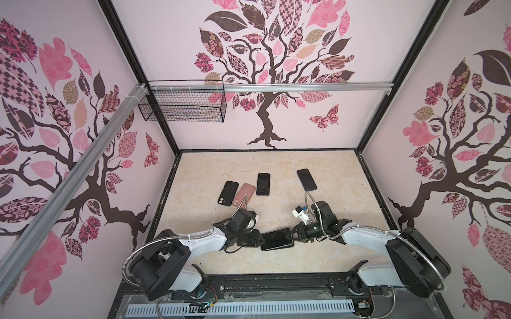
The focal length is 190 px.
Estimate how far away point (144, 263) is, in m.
0.439
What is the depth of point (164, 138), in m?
1.140
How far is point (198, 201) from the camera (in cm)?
100.1
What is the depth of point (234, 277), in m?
0.784
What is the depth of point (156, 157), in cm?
104.5
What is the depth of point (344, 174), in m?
1.131
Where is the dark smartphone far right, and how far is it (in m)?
(308, 184), 1.065 m
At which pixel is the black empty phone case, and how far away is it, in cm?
(227, 194), 102.9 cm
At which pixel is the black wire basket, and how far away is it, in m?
(197, 105), 0.815 m
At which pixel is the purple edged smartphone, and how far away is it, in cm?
(263, 179), 107.9 cm
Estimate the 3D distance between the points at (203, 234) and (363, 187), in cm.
89.7
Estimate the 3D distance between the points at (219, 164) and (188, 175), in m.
0.188
